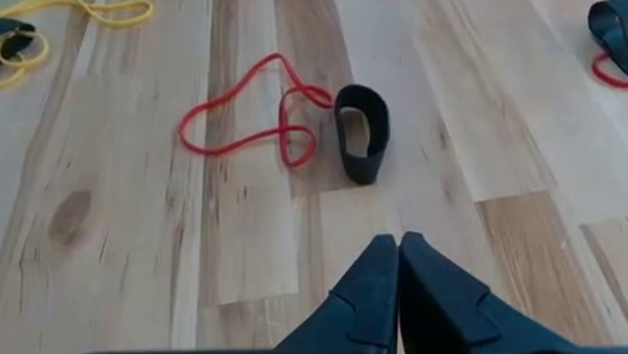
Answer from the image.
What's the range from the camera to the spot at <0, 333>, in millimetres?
205 millimetres
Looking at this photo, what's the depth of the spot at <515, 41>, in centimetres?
28.2 centimetres
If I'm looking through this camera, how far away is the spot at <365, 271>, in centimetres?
8.0 centimetres
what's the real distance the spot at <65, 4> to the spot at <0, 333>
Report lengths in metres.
0.249 metres
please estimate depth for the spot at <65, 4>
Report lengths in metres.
0.355 metres
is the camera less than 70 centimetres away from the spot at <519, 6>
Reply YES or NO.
YES
